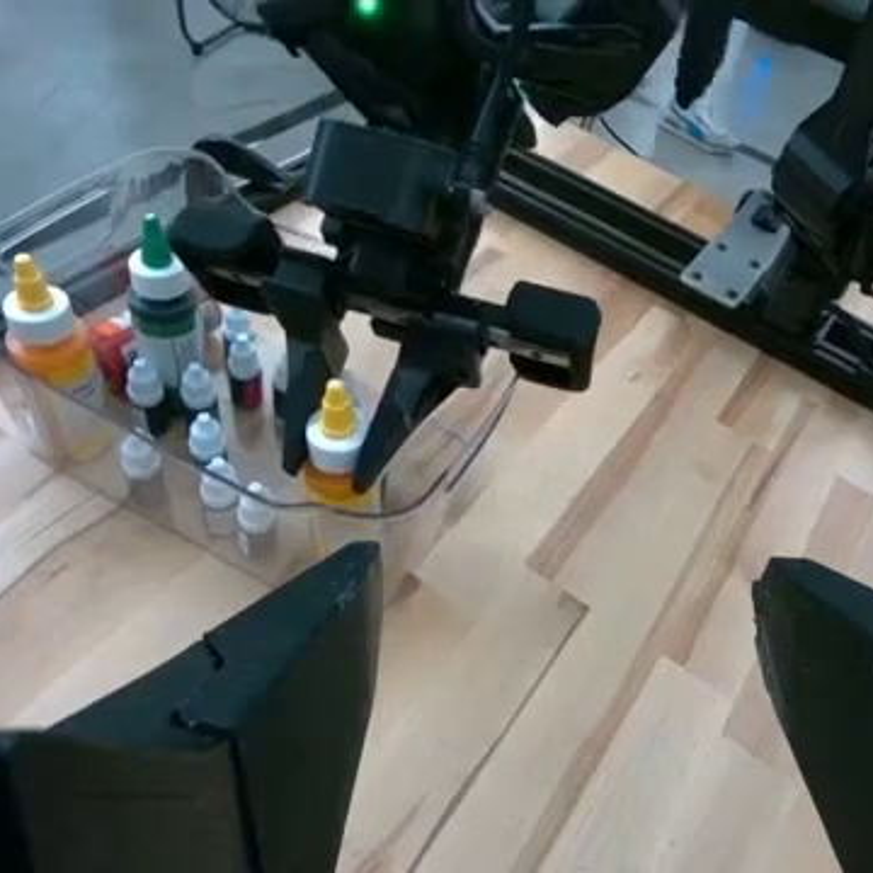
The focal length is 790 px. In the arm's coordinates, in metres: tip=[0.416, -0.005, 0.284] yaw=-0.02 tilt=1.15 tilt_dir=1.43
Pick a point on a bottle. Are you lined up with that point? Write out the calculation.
Bottle: pixel (163, 301)
Going straight down, the gripper lands: below the image
Error right in the image ≈ -0.144 m
Error up in the image ≈ 0.269 m
Image right, in the arm's axes = (cos(yaw), sin(yaw)) = (cos(-0.02), sin(-0.02)) = (1.000, -0.020)
Image up, in the arm's axes = (-sin(yaw), cos(yaw)) = (0.020, 1.000)
Move = error right * image right + error up * image up = -0.144 * (1.000, -0.020) + 0.269 * (0.020, 1.000) = (-0.139, 0.272) m
New position = tip + move = (0.416, -0.005) + (-0.139, 0.272) = (0.277, 0.267) m
Length of the move = sqrt((-0.139)^2 + 0.272^2) = 0.305 m
Lined up (within 0.02 m)? 0.305 >= 0.02, so no
